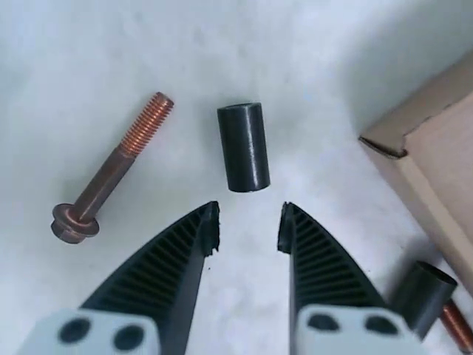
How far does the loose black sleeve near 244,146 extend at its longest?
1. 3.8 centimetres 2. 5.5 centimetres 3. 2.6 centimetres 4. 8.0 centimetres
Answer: 1.
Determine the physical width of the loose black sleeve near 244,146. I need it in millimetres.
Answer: 19 millimetres
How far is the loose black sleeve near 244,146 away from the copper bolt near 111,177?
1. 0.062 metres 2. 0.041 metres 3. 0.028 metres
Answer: 1.
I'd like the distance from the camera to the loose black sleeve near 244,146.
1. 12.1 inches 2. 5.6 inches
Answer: 2.
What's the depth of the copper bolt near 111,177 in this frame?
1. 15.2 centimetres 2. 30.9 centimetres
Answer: 1.
